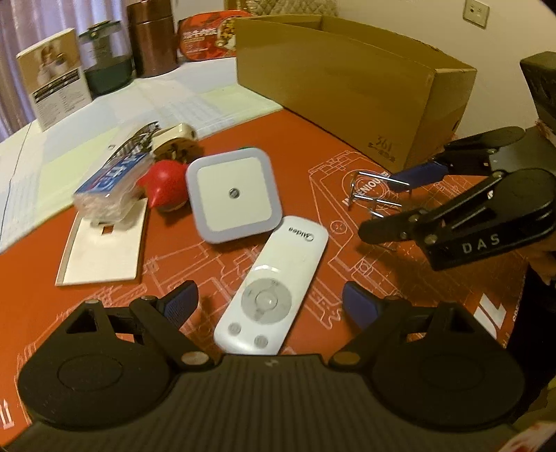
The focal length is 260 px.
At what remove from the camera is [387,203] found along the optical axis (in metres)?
0.241

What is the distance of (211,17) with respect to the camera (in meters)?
0.481

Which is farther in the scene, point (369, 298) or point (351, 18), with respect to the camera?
point (351, 18)

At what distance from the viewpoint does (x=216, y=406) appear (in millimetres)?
44

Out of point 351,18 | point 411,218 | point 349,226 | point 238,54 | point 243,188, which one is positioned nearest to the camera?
point 411,218

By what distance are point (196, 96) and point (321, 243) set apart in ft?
1.146

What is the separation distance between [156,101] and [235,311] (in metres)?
0.402

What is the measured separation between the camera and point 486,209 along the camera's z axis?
0.320ft

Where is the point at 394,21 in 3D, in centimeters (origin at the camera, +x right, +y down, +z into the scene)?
(44.1, -72.3, 64.9)

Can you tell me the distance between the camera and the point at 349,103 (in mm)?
267

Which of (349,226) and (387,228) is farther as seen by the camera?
(349,226)

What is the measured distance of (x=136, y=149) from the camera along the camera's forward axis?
254mm

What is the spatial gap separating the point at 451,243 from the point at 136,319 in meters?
0.140

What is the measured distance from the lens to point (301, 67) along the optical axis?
0.292m

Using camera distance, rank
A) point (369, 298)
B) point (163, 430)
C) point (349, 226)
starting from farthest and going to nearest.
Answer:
point (349, 226) → point (369, 298) → point (163, 430)

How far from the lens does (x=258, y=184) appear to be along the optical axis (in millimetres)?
196

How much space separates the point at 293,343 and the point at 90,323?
12.5 centimetres

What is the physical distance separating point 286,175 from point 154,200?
135 millimetres

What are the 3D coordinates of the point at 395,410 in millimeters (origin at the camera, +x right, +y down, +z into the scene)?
(26, 40, 40)

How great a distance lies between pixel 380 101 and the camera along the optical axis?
0.234 m

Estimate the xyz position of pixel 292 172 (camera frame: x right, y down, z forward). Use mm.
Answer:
(22, -52, 271)

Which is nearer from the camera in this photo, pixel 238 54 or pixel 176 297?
pixel 176 297

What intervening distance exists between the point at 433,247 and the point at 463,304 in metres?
0.117
